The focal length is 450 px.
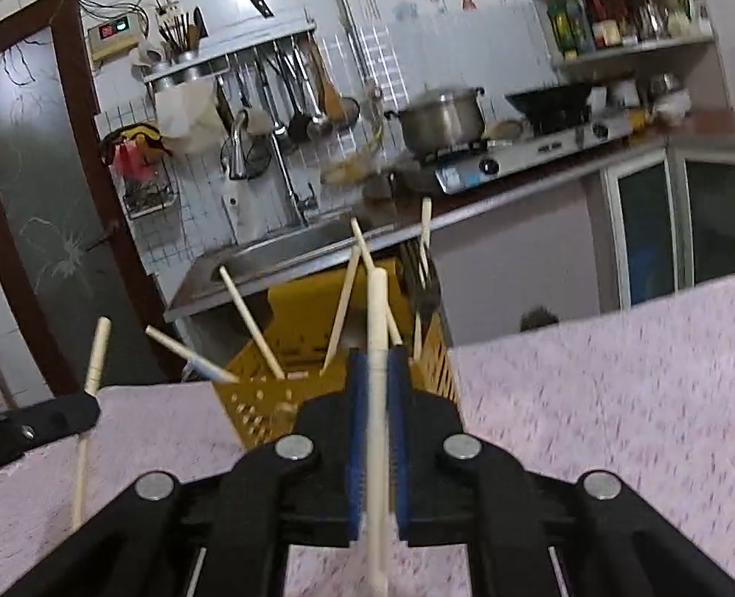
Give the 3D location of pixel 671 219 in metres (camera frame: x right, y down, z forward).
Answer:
(1.006, -0.231, 1.240)

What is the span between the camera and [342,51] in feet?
4.571

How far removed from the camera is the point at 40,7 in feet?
3.499

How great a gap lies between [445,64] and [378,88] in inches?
12.13

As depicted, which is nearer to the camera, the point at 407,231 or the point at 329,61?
the point at 407,231

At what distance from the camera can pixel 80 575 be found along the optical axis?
4.9 cm

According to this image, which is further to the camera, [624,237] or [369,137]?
[369,137]

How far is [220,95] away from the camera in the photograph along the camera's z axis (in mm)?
1283

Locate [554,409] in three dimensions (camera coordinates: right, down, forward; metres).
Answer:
(0.154, 0.096, 0.349)

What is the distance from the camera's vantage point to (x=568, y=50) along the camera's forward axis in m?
1.523

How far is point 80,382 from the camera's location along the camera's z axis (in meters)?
1.533

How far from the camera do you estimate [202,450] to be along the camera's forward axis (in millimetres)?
439

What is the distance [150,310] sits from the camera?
150.8 cm

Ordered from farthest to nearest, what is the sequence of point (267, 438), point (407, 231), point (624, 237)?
point (624, 237) > point (407, 231) > point (267, 438)

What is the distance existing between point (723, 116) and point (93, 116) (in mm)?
2239

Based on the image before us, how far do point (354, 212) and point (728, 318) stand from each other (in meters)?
1.146

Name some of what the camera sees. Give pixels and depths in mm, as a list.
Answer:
- dark door (33, 198): 1295 mm

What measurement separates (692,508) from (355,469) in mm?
258
